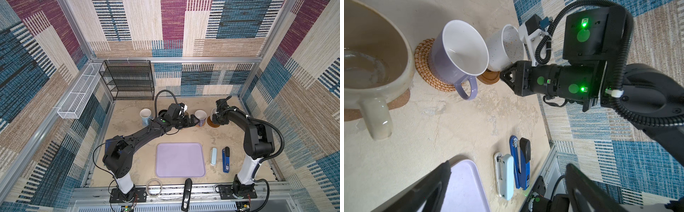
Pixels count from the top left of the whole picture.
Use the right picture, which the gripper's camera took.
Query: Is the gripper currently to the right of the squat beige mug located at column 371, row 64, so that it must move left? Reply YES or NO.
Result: YES
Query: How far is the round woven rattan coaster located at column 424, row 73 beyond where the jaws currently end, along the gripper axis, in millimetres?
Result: about 167 millimetres
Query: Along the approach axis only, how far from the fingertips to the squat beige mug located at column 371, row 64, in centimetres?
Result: about 12.1 centimetres
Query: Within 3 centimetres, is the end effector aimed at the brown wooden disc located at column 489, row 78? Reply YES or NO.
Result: NO
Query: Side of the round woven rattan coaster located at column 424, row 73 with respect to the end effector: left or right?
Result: left
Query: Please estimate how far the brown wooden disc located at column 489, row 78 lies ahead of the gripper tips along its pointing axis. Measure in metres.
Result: about 0.277 metres
